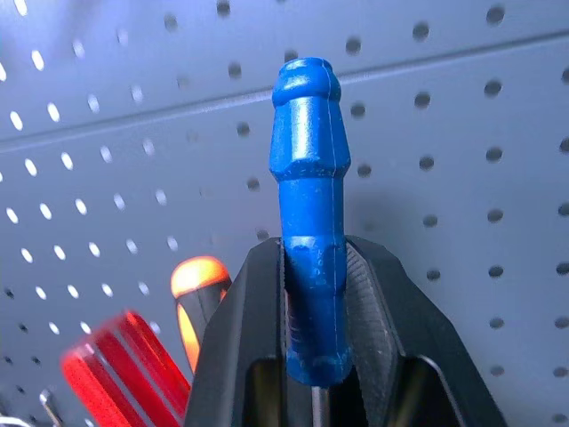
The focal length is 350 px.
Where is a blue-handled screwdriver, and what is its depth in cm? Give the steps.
Location: (308, 204)
Edge pixels: (309, 58), (311, 385)
Size in the image = √((311 − 309)² + (385 − 58)²) = 327 px
Actual size ≈ 8.5 cm
Distance from the camera = focal length × actual size ÷ size in the image = 350 × 8.5 ÷ 327 = 9.1 cm
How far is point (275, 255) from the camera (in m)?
0.082
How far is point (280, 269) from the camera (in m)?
0.078
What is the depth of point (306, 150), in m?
0.087
